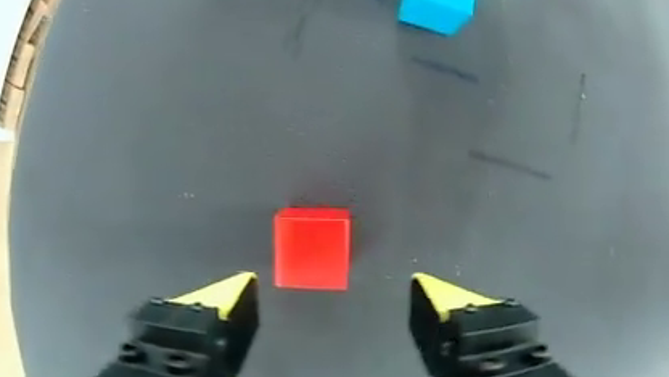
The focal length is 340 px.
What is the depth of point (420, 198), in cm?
16.1
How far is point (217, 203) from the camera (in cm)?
16.3
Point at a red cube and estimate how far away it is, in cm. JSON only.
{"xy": [311, 236], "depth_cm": 13.3}
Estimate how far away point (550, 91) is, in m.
0.160
